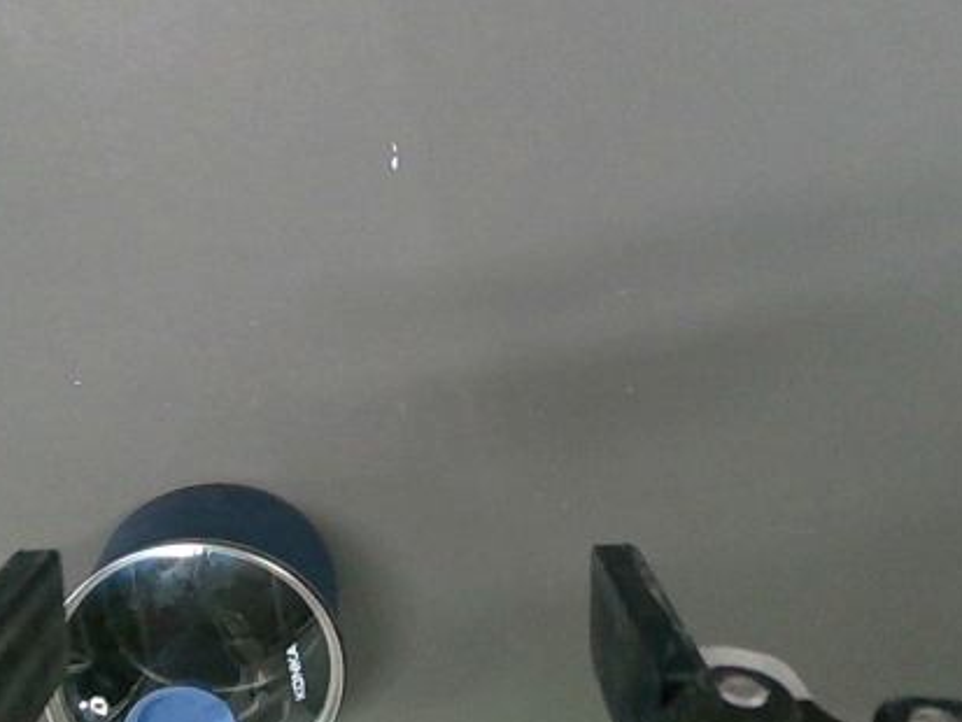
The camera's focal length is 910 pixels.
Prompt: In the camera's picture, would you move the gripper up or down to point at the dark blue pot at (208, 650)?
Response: down

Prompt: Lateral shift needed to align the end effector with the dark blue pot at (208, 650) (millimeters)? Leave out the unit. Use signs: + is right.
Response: -91

